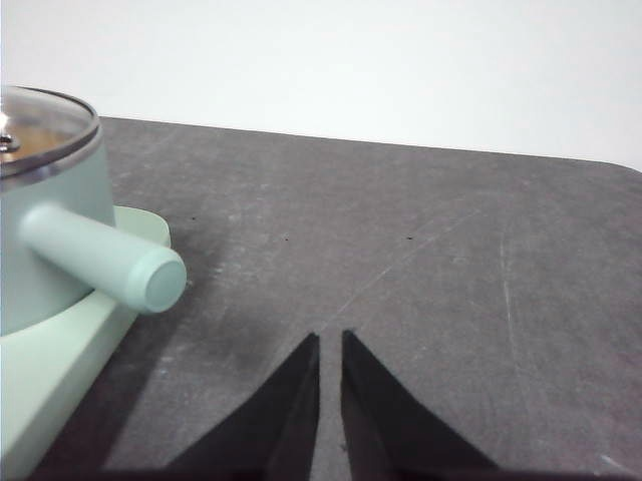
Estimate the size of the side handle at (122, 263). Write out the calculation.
Physical size ≈ 8.8 cm
Edges: (26, 215), (182, 293)
Size in the image = sqrt((182 - 26)^2 + (293 - 215)^2) = 174 px
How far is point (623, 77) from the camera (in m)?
0.65
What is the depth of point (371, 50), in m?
0.65
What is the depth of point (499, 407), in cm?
29.4
